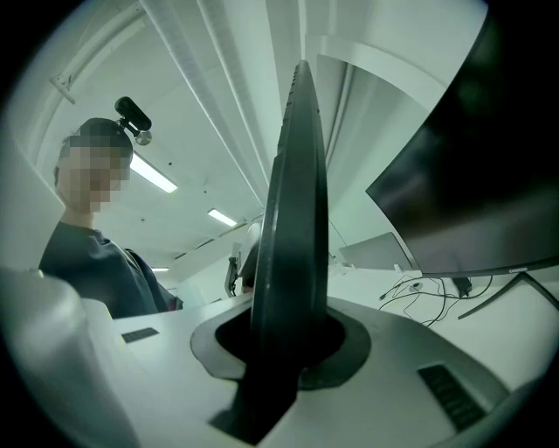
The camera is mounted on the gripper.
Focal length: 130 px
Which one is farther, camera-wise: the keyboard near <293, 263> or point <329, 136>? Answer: point <329, 136>
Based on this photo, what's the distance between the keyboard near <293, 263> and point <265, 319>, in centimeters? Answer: 3.0 centimeters
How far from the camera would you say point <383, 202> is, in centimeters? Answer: 35.5 centimeters
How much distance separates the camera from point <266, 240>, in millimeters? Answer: 68 millimeters
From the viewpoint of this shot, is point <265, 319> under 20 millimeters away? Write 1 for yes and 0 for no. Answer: 0
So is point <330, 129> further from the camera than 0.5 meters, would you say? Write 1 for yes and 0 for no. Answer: 1
